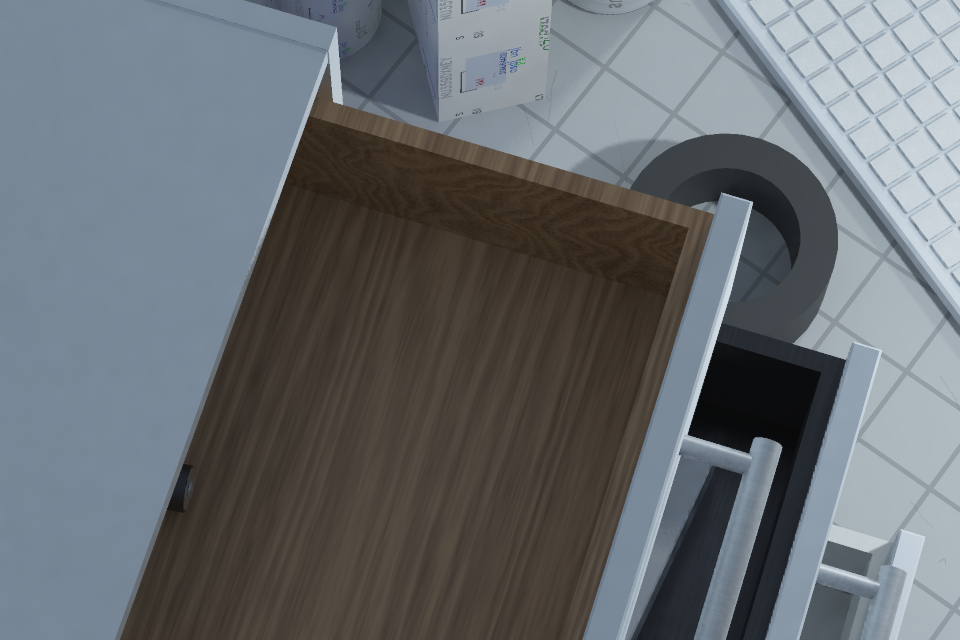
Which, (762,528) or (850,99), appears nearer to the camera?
(762,528)

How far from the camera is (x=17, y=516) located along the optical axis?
1088 mm

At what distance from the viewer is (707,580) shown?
1307 millimetres

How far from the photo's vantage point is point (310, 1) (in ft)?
5.500

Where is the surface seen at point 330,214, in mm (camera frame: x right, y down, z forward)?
(-58, -41, 1240)

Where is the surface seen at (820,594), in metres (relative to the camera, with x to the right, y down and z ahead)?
(0.165, 0.133, 1.532)

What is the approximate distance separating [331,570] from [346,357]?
8.5 centimetres

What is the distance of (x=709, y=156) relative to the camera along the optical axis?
5.535 feet

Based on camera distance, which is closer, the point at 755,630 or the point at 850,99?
the point at 755,630

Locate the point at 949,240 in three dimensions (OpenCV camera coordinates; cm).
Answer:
(25.3, -4.3, 170.6)

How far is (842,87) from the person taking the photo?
1735 millimetres

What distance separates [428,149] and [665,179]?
530mm

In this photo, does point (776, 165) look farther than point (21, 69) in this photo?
Yes

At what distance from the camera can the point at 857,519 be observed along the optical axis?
167.2 centimetres

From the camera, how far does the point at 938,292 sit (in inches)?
67.21

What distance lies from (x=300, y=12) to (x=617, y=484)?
627mm

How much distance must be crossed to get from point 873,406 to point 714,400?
1.254ft

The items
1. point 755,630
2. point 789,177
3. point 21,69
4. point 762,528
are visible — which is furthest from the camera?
point 789,177

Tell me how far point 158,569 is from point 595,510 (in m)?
0.166

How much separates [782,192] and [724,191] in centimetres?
4.5

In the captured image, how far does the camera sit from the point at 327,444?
1.209 metres

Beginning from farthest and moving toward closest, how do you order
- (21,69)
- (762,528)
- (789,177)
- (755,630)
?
(789,177)
(762,528)
(755,630)
(21,69)

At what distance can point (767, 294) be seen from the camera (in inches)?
65.42
